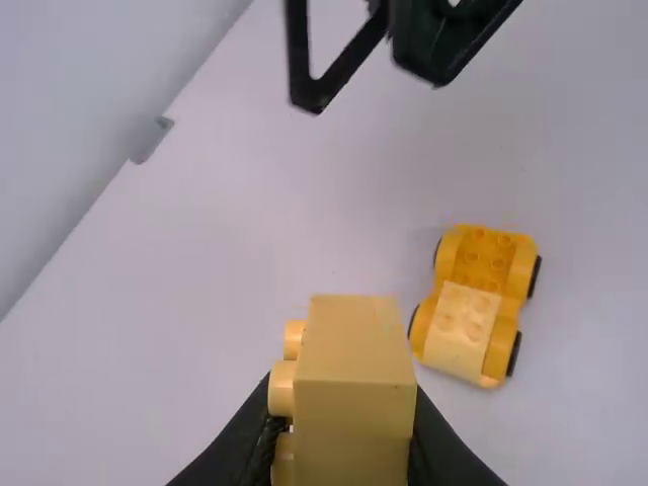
<question>For this image, determine the depth of the car located at 474,304.</question>
<answer>About 21.6 cm</answer>
<question>From where the camera stands, is the pale yellow block located at 354,390 or the paler block located at 462,322 closer?</question>
<answer>The pale yellow block</answer>
<question>For point 619,127 and point 383,368, how much farther from the camera is the first?</question>
<answer>About 20.7 cm</answer>
<question>What depth does the camera see point 104,185 at?</question>
<answer>About 47.7 cm</answer>
